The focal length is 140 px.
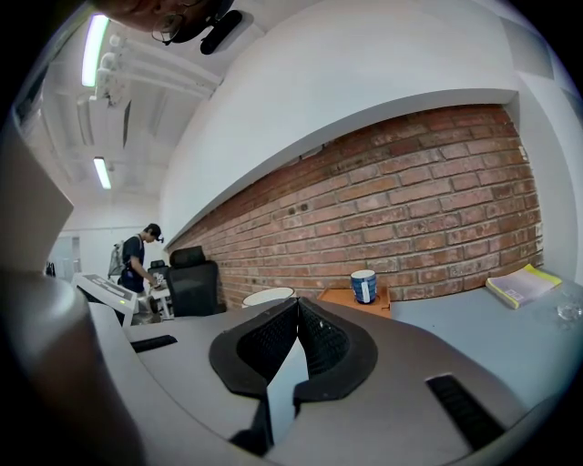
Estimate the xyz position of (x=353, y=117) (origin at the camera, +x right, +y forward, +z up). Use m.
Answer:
(0.188, 0.356, 0.377)

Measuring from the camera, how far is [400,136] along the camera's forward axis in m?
0.37

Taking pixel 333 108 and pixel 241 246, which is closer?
pixel 333 108

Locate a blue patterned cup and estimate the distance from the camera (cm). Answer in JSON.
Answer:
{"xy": [364, 284], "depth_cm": 34.9}

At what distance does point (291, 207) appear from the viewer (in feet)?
2.14

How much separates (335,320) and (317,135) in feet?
1.80

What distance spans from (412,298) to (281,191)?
0.73m

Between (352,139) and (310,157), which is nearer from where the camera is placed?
(352,139)

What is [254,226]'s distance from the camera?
803mm

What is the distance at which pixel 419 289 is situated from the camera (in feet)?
1.22

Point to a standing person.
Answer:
(137,258)

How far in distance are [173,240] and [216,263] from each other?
1848mm

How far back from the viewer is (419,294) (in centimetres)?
36.9

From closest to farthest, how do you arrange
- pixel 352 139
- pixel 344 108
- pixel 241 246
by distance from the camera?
pixel 344 108, pixel 352 139, pixel 241 246

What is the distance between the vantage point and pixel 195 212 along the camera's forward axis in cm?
104.9

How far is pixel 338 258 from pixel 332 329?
503 mm

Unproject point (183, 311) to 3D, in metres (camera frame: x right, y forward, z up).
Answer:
(-1.002, 0.913, -0.706)

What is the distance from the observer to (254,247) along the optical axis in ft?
2.67

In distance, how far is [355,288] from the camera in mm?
375
